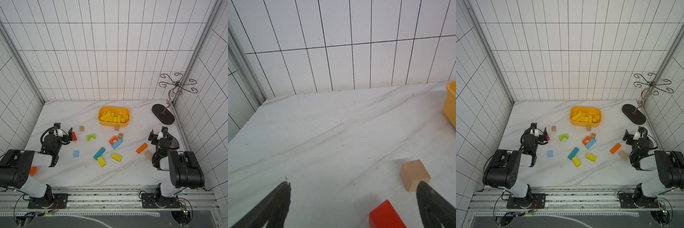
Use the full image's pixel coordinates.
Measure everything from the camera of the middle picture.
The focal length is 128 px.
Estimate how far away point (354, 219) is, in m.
0.169
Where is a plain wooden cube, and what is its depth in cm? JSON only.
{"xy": [415, 175], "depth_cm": 17.9}
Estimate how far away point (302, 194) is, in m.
0.196
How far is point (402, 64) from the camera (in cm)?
41.8
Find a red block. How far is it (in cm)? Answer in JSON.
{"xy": [384, 216], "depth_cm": 14.6}
